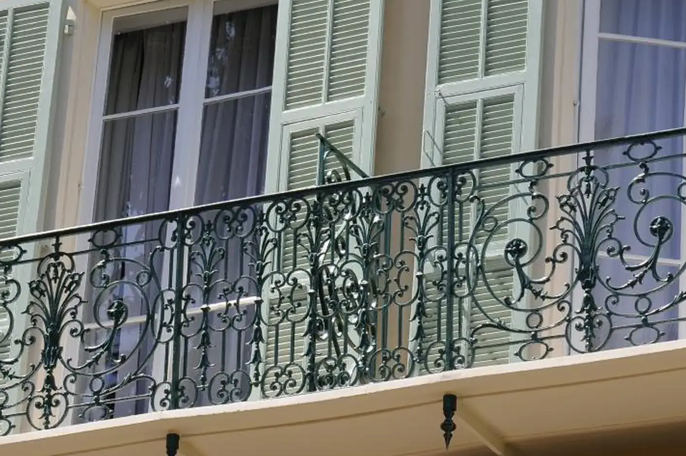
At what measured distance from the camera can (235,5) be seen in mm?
14160

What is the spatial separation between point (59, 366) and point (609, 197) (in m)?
2.78

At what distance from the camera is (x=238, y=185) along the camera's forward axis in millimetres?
13752

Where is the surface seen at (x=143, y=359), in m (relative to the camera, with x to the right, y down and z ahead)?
(-0.85, 0.56, 12.55)

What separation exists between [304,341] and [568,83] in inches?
67.1

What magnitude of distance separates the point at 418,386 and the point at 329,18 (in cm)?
231

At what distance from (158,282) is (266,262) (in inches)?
19.8

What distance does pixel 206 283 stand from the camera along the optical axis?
12.8 metres

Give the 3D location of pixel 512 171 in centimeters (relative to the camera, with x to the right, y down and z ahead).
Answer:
(72, -24, 1248)

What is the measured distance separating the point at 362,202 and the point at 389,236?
23 centimetres

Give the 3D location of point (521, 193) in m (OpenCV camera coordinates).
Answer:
(0.74, -0.14, 12.24)

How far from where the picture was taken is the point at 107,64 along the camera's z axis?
14.2 meters

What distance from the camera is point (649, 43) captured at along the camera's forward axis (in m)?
13.2

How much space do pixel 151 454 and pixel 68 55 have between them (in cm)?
248

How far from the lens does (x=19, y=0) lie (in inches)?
557

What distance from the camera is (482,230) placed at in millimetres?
12420

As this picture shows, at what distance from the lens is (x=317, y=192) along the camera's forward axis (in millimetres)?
12486

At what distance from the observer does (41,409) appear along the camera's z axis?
12986mm
